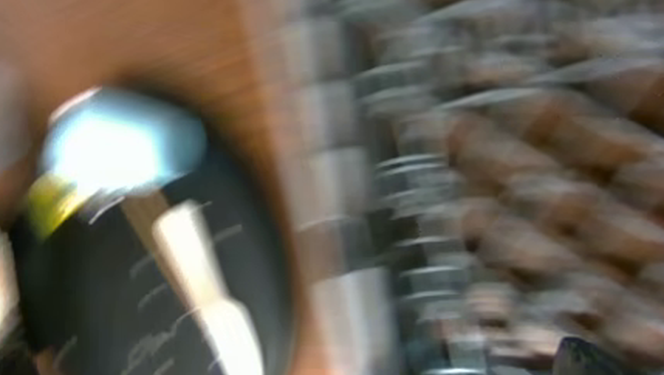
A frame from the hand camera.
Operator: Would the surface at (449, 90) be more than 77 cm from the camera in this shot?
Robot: Nope
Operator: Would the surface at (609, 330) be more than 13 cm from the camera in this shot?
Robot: Yep
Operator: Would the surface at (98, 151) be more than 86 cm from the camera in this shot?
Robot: Nope
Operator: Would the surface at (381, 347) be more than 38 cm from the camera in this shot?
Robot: Nope
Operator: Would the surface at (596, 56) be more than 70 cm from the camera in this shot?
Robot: Nope
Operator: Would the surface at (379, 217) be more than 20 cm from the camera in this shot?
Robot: Yep
